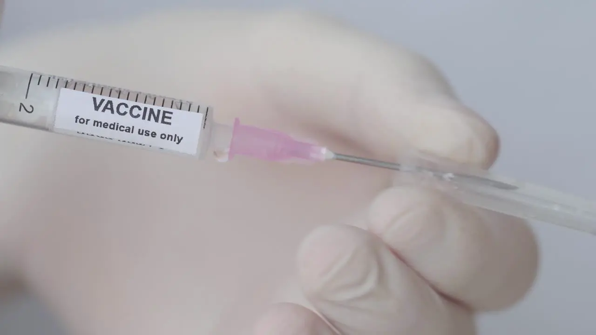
Operator: The length of the syringe label is what?
Robot: Approximately 1 inch.
Operator: Work out how far the syringe label is from the camera's viewpoint.
Robot: Approximately 6 inches.
